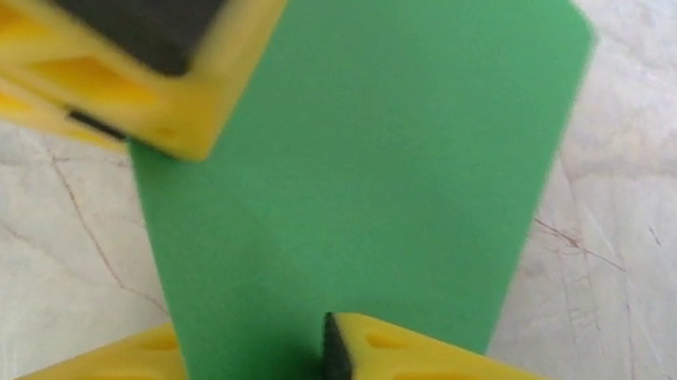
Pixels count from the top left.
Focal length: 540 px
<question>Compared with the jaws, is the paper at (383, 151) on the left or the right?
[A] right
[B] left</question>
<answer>A</answer>
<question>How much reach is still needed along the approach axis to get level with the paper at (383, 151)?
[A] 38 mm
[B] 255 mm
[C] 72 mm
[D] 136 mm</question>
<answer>A</answer>
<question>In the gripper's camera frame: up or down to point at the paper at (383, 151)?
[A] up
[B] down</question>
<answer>A</answer>
